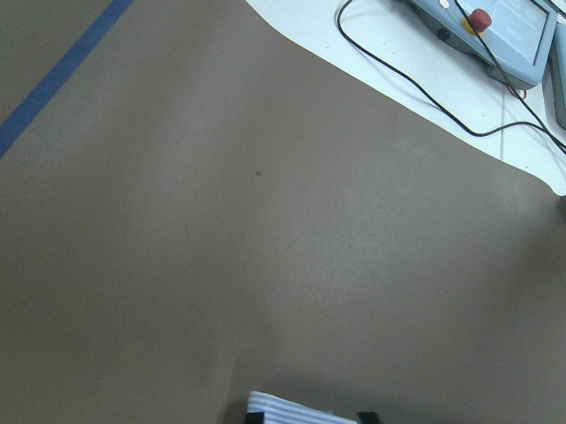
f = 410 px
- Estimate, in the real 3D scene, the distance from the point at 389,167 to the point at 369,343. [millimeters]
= 124
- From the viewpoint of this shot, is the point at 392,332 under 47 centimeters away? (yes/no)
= Yes
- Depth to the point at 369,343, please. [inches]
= 9.0
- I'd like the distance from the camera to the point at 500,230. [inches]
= 12.1
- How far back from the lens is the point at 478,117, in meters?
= 0.532
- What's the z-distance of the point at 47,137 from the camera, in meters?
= 0.206
